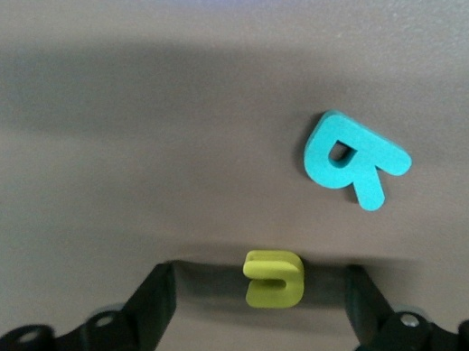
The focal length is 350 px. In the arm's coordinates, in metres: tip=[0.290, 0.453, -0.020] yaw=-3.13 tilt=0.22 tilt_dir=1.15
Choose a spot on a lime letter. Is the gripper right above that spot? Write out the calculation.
Lime letter: pixel (275, 278)
Going straight down, the gripper lands at: (260, 272)
Offset right in the image: about 0.009 m
Offset up in the image: about 0.014 m
Image right, in the arm's axes = (cos(yaw), sin(yaw)) = (cos(-3.13), sin(-3.13)) = (-1.000, -0.012)
Image up, in the arm's axes = (-sin(yaw), cos(yaw)) = (0.012, -1.000)
Move = offset right * image right + offset up * image up = 0.009 * (-1.000, -0.012) + 0.014 * (0.012, -1.000) = (-0.009, -0.014) m
Target = tip + move = (0.290, 0.453) + (-0.009, -0.014) = (0.281, 0.439) m
Length of the move = sqrt((-0.009)^2 + (-0.014)^2) = 0.017 m
Lined up (within 0.02 m)? 0.017 < 0.02, so yes
